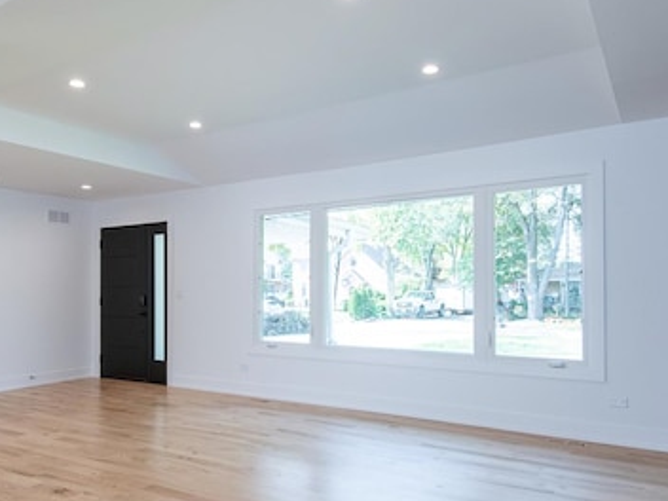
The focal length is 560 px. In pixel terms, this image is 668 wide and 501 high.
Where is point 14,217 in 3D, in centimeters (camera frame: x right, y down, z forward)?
(-416, -42, 711)

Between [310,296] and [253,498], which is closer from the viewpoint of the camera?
[253,498]

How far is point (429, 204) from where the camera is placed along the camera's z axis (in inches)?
224

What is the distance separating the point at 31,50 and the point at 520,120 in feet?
12.0

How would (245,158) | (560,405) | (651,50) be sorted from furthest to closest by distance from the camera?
(245,158), (560,405), (651,50)

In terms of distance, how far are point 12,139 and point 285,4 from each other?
3.10m

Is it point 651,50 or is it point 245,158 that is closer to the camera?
point 651,50

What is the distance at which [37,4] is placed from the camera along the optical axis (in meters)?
2.81

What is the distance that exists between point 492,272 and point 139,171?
12.8ft

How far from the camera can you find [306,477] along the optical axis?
3630 mm

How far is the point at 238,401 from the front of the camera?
6167mm

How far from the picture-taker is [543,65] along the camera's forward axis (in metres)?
4.06

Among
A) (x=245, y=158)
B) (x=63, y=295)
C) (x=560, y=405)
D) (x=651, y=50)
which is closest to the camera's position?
(x=651, y=50)

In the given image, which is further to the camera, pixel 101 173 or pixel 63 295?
pixel 63 295

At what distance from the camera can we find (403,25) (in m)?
3.45

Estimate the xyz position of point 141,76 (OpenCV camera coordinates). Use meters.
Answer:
(-1.46, -1.30, 4.23)

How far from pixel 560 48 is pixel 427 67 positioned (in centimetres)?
87

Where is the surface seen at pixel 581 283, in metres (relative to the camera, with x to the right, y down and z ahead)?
(2.07, 0.29, 4.75)

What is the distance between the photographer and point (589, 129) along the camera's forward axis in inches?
188

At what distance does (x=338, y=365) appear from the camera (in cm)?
599

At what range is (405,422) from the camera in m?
5.19

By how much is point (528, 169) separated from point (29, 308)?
6353 mm

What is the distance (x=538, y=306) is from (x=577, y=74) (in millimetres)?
1933
